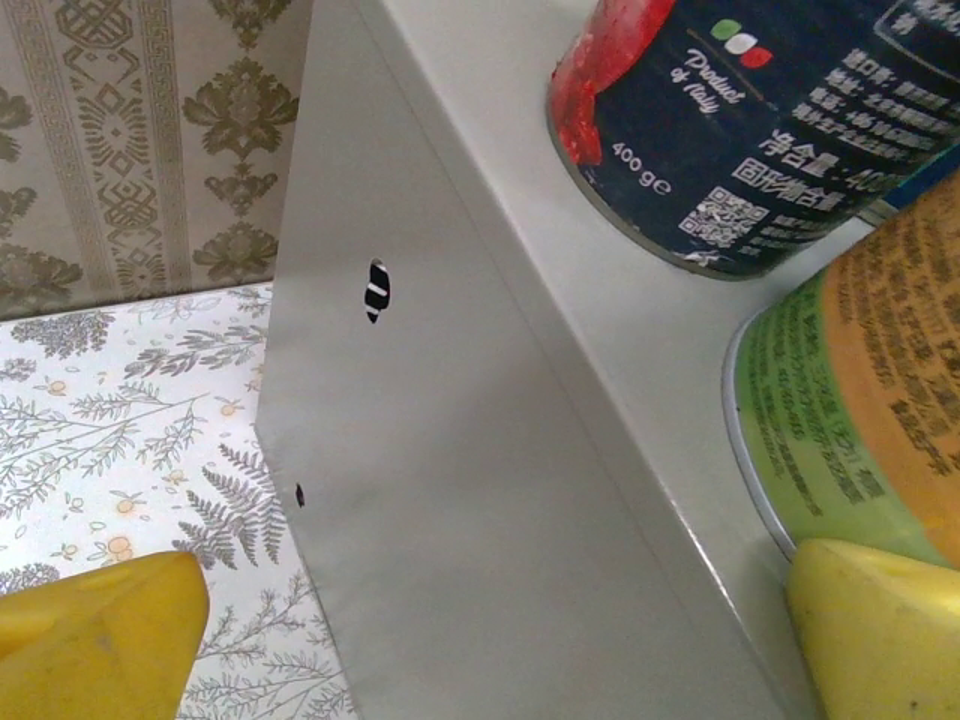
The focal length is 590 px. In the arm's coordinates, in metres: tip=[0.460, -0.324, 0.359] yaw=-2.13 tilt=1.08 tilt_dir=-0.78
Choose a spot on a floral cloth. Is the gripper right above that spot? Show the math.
Floral cloth: at (131, 458)
Spot straight below the gripper: (288, 701)
Error right in the picture ≈ -0.126 m
Error up in the picture ≈ 0.137 m
Picture right, in the arm's axes = (cos(yaw), sin(yaw)) = (cos(-2.13), sin(-2.13)) = (-0.531, -0.848)
Picture up, in the arm's axes = (-sin(yaw), cos(yaw)) = (0.848, -0.531)
Move = error right × picture right + error up × picture up = -0.126 × (-0.531, -0.848) + 0.137 × (0.848, -0.531) = (0.183, 0.034) m
New position = tip + move = (0.460, -0.324) + (0.183, 0.034) = (0.643, -0.290) m
Length of the move = √(0.183² + 0.034²) = 0.186 m
Lined up (within 0.02 m)? 0.186 ≥ 0.02, so no
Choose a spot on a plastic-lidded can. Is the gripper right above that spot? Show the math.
Plastic-lidded can: at (728, 128)
Spot straight below the gripper: (288, 701)
Error right in the picture ≈ 0.023 m
Error up in the picture ≈ 0.064 m
Picture right, in the arm's axes = (cos(yaw), sin(yaw)) = (cos(-2.13), sin(-2.13)) = (-0.531, -0.848)
Picture up, in the arm's axes = (-sin(yaw), cos(yaw)) = (0.848, -0.531)
Move = error right × picture right + error up × picture up = 0.023 × (-0.531, -0.848) + 0.064 × (0.848, -0.531) = (0.042, -0.053) m
New position = tip + move = (0.460, -0.324) + (0.042, -0.053) = (0.502, -0.377) m
Length of the move = √(0.042² + (-0.053)²) = 0.068 m
Lined up (within 0.02 m)? 0.068 ≥ 0.02, so no
